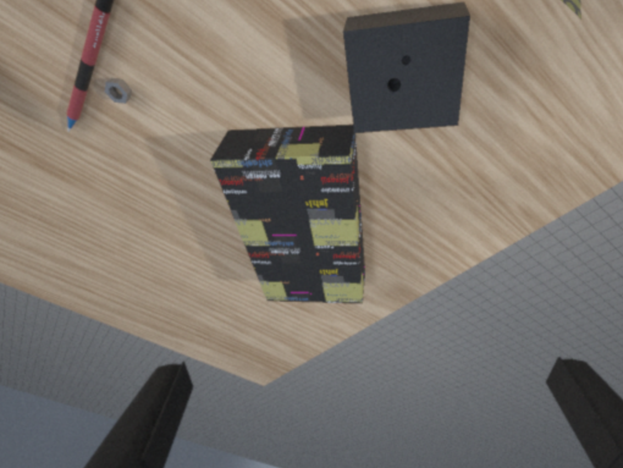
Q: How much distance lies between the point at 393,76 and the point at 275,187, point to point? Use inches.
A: approximately 4.7 inches
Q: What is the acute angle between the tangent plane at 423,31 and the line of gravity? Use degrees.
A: approximately 90 deg
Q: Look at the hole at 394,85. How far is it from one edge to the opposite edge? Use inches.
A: approximately 0.4 inches
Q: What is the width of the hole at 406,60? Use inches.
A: approximately 0.2 inches
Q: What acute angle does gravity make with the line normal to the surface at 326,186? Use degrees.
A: approximately 0 deg
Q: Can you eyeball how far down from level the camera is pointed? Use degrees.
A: approximately 46 deg
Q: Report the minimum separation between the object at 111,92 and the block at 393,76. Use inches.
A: approximately 7.0 inches
